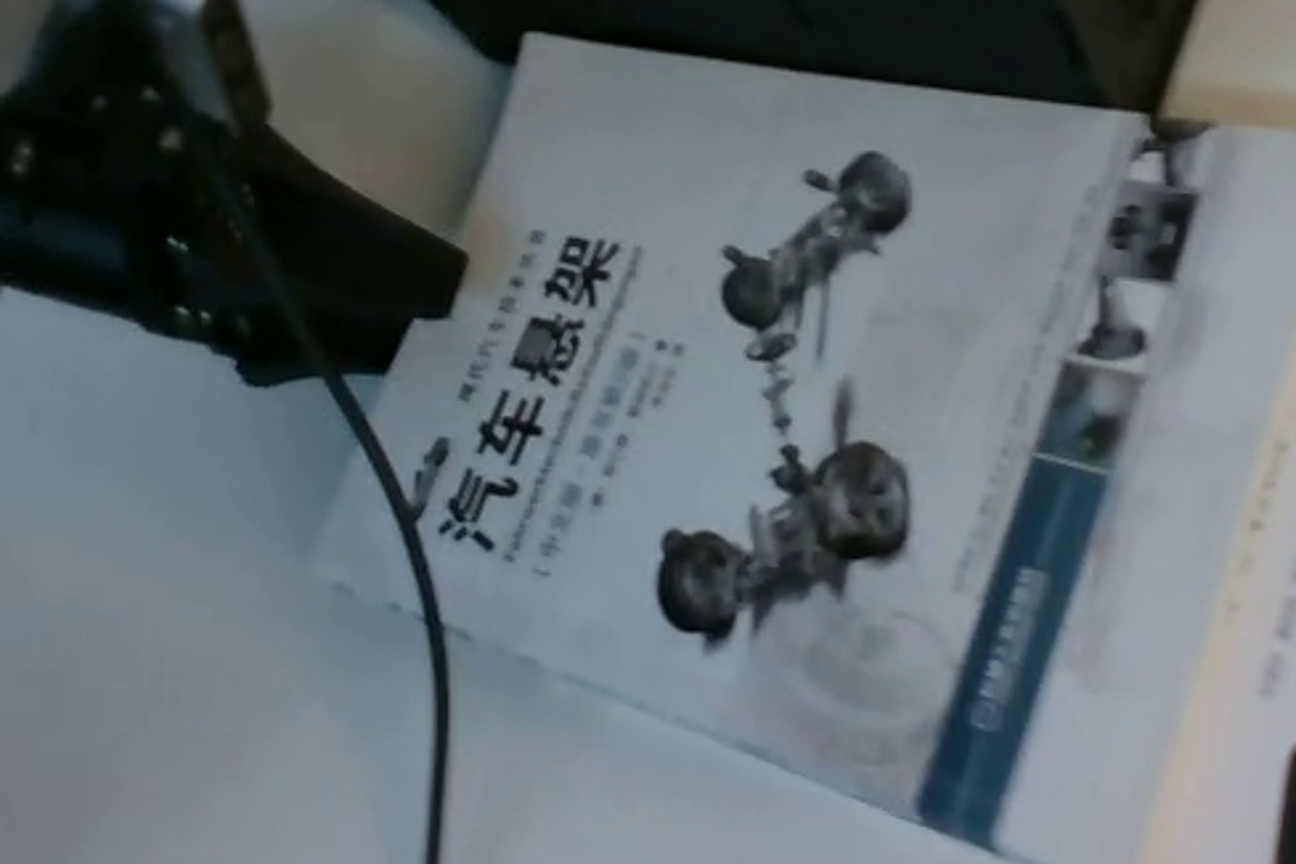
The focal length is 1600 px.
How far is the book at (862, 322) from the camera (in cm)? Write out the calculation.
Physical span ≈ 19.3 cm
Edges: (721, 737), (942, 92)
Apparent span = √((942 − 721)² + (737 − 92)²) = 682 px
Distance = focal length × physical span ÷ apparent span = 1600 × 19.3 ÷ 682 = 45.3 cm
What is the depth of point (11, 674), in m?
0.58
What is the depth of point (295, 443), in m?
0.56
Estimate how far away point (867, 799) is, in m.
0.41
